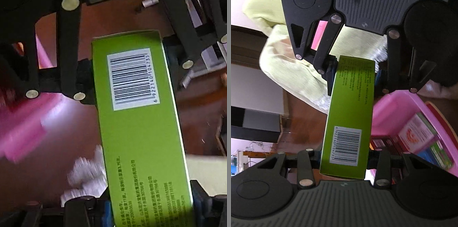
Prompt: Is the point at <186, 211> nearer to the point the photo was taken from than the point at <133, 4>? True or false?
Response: True.

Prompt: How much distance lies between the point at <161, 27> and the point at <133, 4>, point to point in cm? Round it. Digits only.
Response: 32

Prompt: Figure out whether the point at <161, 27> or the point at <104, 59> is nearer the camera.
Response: point at <104, 59>

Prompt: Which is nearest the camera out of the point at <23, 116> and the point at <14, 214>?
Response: point at <14, 214>

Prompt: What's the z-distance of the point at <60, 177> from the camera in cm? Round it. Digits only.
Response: 72

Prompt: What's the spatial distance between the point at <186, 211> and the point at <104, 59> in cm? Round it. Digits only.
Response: 8

